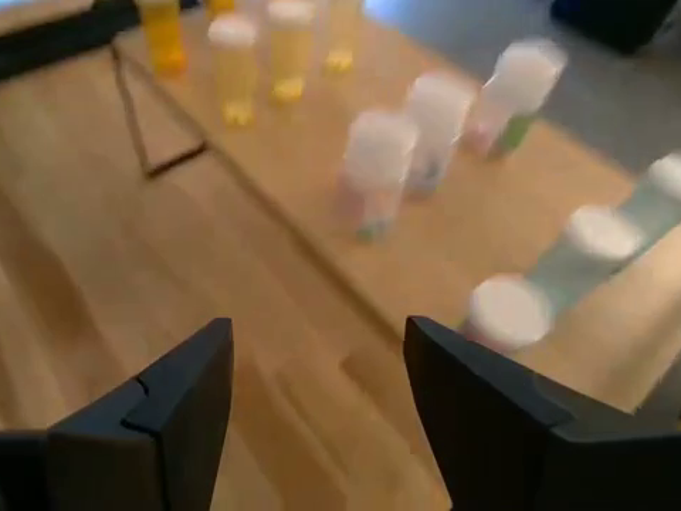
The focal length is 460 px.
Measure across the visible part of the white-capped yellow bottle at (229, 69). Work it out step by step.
Physical span ≈ 2.5 cm
Edge pixels: (214, 70), (255, 68)
Span in pixels = √((255 - 214)² + (70 - 68)²) = 41 px
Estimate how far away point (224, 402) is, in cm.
9.4
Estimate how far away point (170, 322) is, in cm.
37.6
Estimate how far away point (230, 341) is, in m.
0.095
